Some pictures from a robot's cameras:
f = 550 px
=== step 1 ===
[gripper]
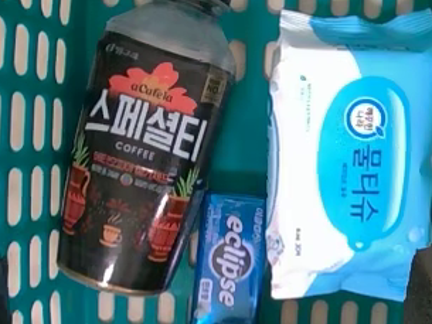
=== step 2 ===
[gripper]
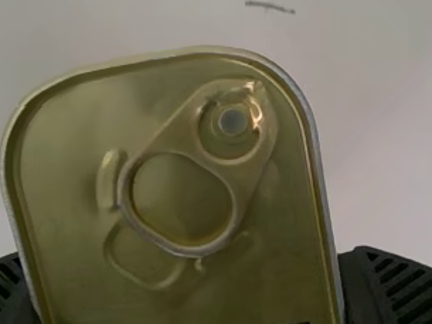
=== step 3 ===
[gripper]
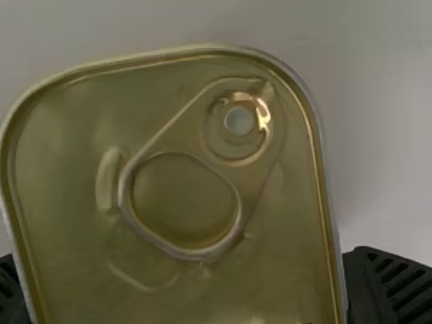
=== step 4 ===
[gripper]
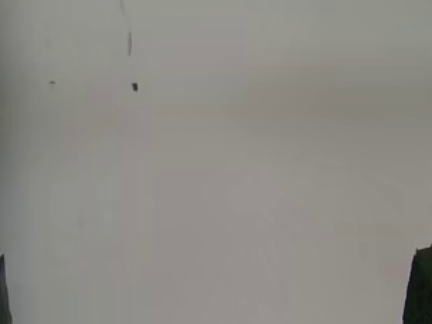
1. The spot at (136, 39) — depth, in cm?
42.8
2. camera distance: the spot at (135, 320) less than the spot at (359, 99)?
Yep
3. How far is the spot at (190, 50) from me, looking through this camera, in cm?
42.8
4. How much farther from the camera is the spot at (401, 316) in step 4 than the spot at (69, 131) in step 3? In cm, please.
27.6
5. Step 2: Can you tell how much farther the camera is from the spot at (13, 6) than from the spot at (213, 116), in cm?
13.2
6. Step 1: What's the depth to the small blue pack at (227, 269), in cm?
29.7
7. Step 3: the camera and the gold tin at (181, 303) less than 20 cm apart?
Yep
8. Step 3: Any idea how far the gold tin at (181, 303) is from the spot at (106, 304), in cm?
1.3
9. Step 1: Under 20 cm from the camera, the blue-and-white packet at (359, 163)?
Nope
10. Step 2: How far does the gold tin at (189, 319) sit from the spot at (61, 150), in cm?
3.8
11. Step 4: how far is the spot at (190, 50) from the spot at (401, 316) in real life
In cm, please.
24.9
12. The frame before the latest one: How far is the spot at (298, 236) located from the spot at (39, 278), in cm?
4.6
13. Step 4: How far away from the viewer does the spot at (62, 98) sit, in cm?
40.7
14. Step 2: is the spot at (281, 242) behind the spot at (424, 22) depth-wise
Nope
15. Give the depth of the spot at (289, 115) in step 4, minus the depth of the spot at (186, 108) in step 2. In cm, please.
31.8
